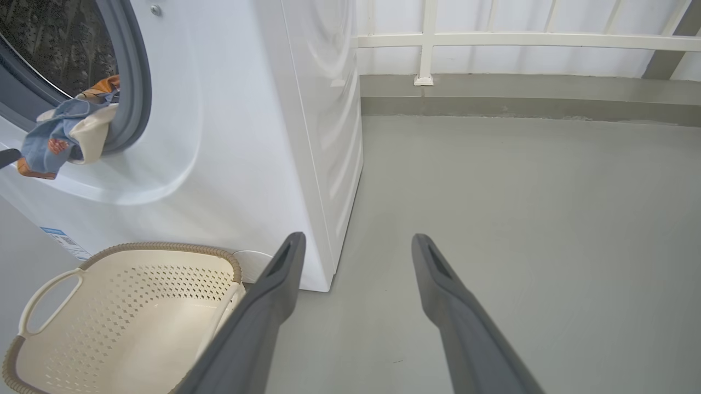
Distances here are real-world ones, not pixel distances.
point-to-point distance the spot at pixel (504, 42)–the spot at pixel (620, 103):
378 mm.
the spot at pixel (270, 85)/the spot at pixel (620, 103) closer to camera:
The spot at pixel (270, 85).
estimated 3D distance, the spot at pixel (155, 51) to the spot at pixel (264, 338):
277 mm.
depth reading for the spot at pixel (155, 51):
228 mm.
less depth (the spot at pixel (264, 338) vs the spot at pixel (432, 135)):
The spot at pixel (264, 338).
